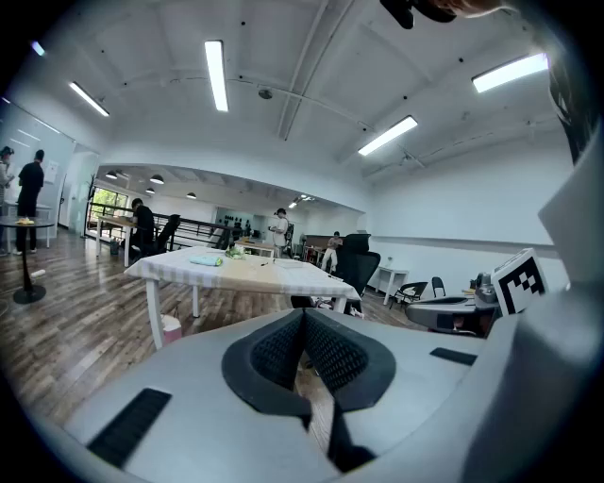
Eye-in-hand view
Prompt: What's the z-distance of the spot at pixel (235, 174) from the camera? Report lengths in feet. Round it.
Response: 8

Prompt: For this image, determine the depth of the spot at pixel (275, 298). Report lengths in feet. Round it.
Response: 7

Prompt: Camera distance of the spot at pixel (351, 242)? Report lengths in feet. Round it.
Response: 4

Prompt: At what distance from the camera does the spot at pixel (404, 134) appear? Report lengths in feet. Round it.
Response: 6

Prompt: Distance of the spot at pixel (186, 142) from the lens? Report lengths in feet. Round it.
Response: 7

